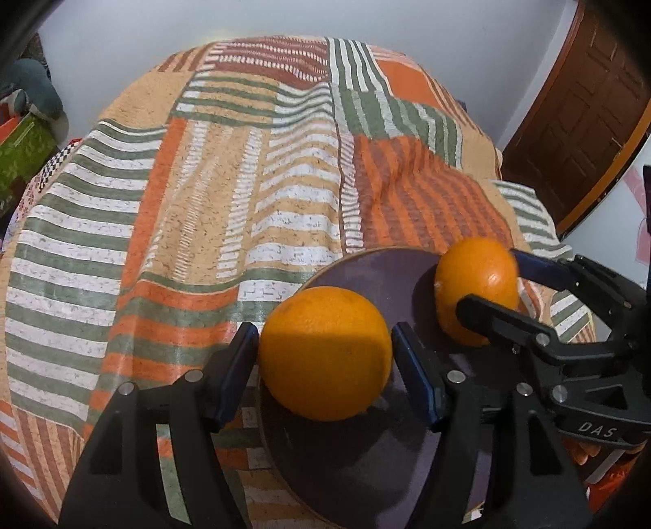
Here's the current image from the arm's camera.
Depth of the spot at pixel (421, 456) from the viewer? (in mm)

Estimated at 108 millimeters.

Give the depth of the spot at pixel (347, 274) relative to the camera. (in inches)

6.0 inches.

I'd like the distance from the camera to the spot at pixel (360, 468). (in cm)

Around 10.1 centimeters.

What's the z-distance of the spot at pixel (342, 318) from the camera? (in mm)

97 millimeters, roughly.

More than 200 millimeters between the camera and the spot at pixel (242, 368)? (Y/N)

N

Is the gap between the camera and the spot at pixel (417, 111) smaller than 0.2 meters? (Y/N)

N

